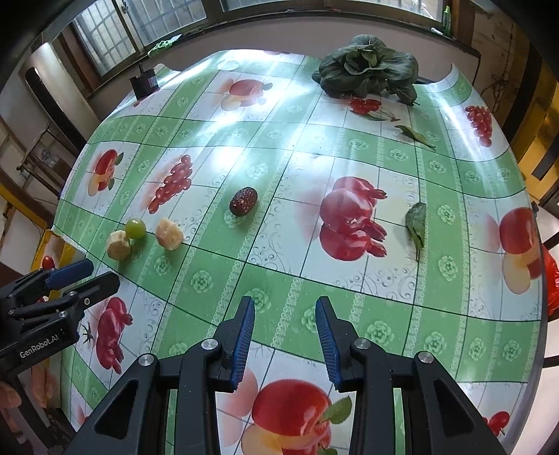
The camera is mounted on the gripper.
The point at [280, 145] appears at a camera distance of 23.4 cm.
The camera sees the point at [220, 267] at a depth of 18.3 cm.
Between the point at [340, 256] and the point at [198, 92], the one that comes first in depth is the point at [340, 256].
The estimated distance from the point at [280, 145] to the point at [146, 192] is 18.7 cm.
